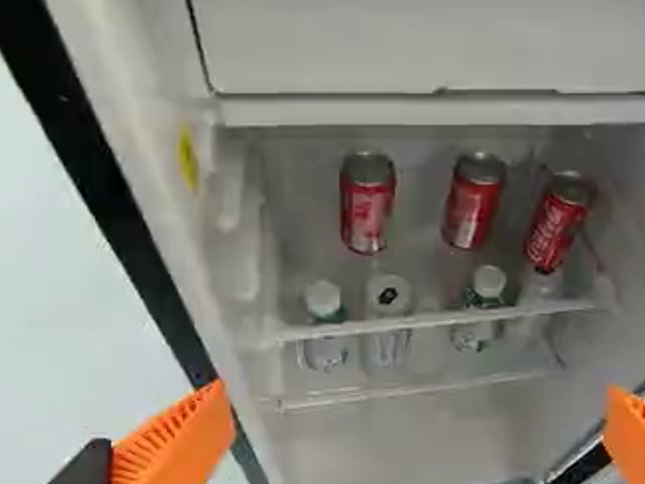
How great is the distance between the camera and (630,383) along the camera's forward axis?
470mm

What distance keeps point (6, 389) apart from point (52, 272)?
250mm

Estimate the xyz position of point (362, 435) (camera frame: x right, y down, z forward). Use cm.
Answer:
(6.4, 32.2, 76.4)

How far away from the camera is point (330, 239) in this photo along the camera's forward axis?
0.717 meters

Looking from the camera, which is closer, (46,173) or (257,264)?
(257,264)

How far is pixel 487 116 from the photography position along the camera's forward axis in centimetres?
31.1

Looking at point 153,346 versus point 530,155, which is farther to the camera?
point 153,346

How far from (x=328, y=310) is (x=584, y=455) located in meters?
0.423

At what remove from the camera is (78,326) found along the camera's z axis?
3.098 feet

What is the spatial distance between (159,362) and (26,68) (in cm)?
75.9

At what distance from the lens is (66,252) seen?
1.074 meters

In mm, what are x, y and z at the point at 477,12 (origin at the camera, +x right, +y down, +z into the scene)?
(82, -121, 252)

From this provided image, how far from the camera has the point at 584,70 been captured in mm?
282

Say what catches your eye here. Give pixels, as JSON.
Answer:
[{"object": "shelf", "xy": [435, 320]}]

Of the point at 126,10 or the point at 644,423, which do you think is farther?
the point at 126,10

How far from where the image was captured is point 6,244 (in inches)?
43.01

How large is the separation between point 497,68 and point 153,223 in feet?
0.679

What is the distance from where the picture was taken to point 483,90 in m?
0.295
